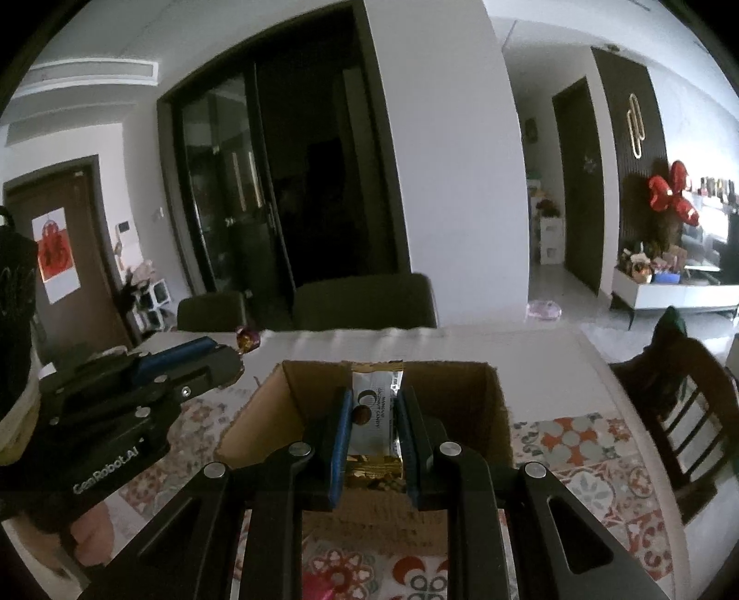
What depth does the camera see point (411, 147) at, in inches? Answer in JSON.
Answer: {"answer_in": 43.8}
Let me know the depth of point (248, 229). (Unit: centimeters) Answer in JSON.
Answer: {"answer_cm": 160.0}
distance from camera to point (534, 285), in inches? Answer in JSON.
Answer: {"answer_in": 100.7}
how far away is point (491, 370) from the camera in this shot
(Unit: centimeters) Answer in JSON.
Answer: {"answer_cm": 24.6}
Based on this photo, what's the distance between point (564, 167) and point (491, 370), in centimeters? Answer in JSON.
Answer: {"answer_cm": 348.5}
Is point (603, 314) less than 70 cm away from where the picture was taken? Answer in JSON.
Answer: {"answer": false}
